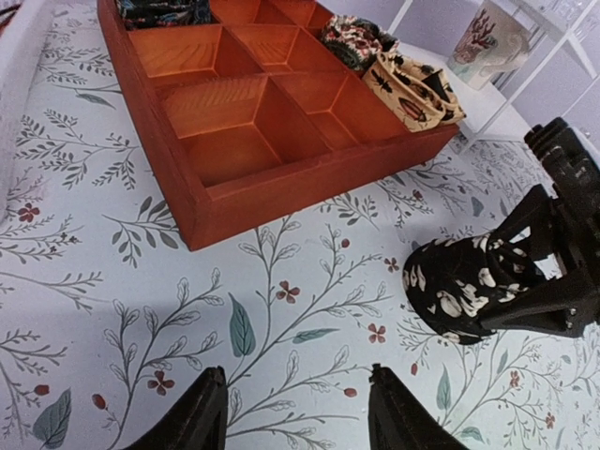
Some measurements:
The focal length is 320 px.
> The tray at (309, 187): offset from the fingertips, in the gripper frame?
Right: 0.3in, then up: 0.8in, then forward: 4.8in.
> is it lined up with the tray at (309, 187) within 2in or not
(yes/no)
Yes.
